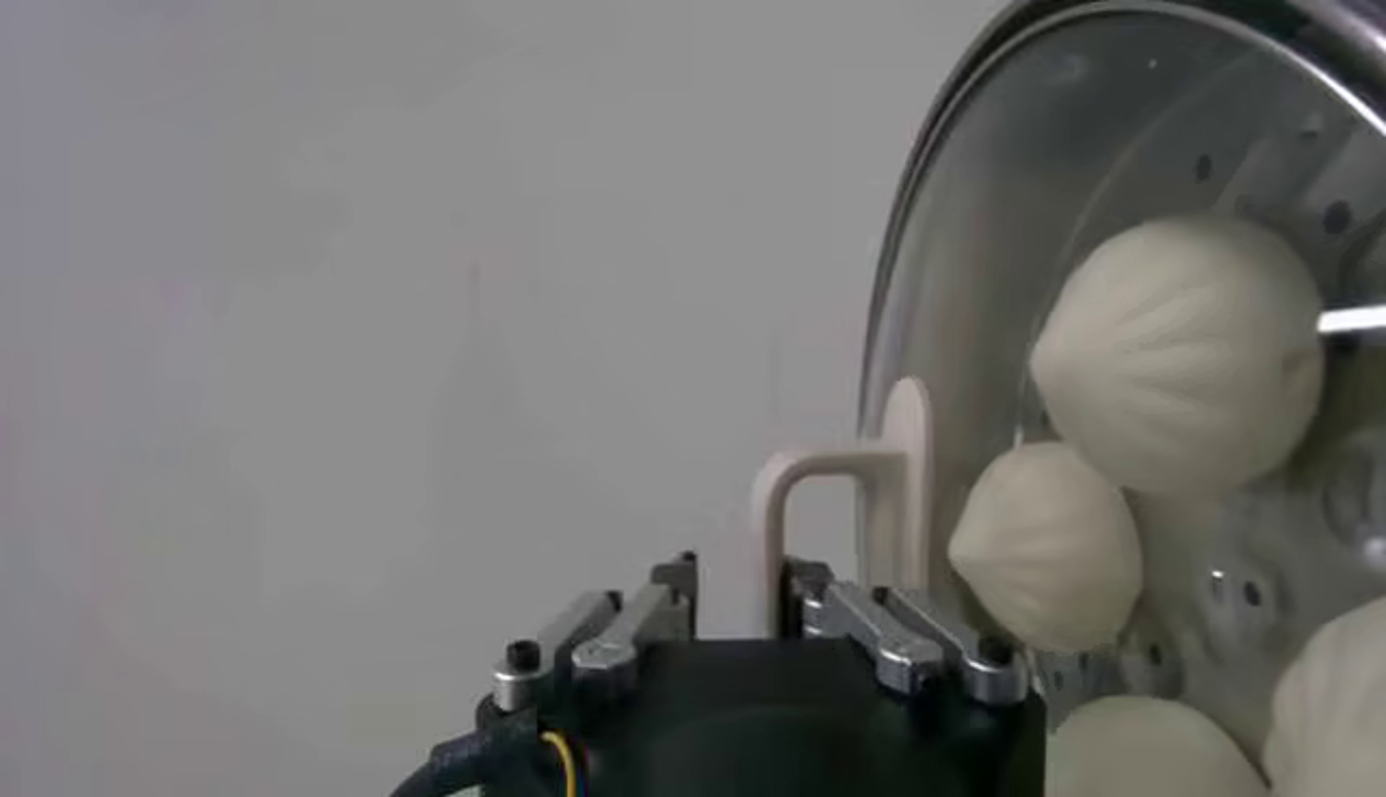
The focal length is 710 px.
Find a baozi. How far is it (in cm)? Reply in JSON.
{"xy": [1177, 358], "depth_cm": 17.3}
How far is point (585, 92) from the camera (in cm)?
51.9
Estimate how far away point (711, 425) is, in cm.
51.6
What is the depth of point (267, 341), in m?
0.51
